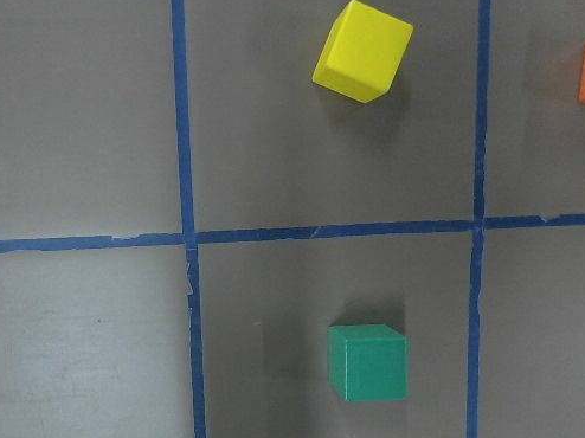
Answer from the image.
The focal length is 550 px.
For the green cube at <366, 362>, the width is 6 centimeters.
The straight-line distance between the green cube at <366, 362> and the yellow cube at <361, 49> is 23 centimeters.
